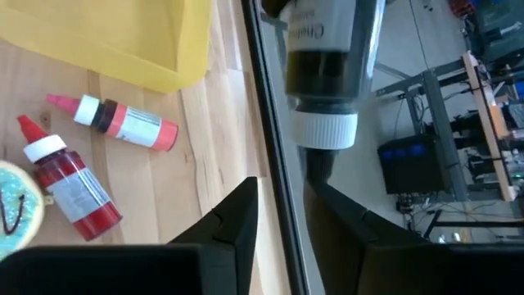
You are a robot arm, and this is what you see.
Q1. If something struck the orange-labelled tube on its right as seen in the photo, would the orange-labelled tube move toward the middle or the edge of the frame?
A1. the edge

Q2. To centre the orange-labelled tube in the photo, should the camera be panned left or right?
A2. left

